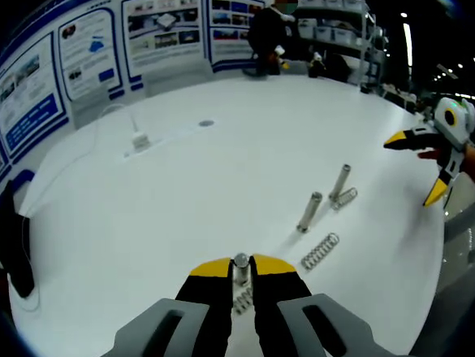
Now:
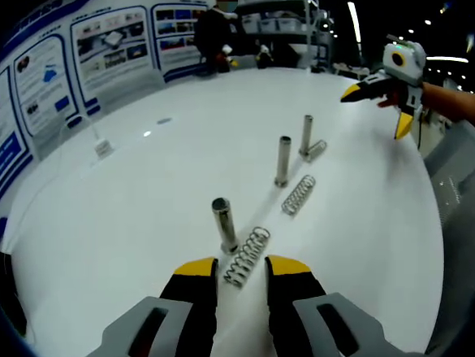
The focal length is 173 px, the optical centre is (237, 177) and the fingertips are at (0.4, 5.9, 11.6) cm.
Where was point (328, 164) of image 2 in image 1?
[354, 215]
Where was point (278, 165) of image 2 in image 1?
[305, 214]
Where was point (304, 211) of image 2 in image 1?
[320, 266]
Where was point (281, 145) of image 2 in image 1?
[312, 201]
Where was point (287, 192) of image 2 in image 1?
[309, 242]
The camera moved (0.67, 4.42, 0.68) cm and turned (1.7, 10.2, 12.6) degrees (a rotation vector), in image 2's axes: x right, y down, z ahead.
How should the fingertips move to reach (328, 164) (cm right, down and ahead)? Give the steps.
Same point in image 1: (354, 215)
Lens distortion: too large to triangulate
Estimated depth ~ 21.5 cm
Right of the camera ~ 12.6 cm
Down from the camera ~ -1.8 cm
Offset = (right, down, depth) - fingertips = (12.6, -1.8, 21.5) - (0.4, 5.9, 11.6) = (12.2, -7.7, 9.9) cm
Is that point where the fingertips would close? no
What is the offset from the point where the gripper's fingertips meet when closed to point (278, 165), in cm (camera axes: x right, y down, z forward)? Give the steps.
Same point in image 1: (305, 214)
Lens distortion: small
Corrected for the turn = (305, 214) rotated by (-1.7, -10.2, -12.6) degrees = (278, 205)
Disparity in y = 205 - 165 = 40 px
Pixels from centre = 205 - 177 = 28 px
Depth = (focal length * move down - pixels from centre * move ahead) / disparity = (173 * 4.42 - 28 * 0.68) / 40 = (764.66 - 19.04) / 40 = 745.62 / 40 = 18.6 cm
Right of the camera ~ 4.6 cm
Down from the camera ~ -1.3 cm
Offset = (right, down, depth) - fingertips = (4.6, -1.3, 18.6) - (0.4, 5.9, 11.6) = (4.2, -7.2, 7.0) cm
Is that point where the fingertips would close? no
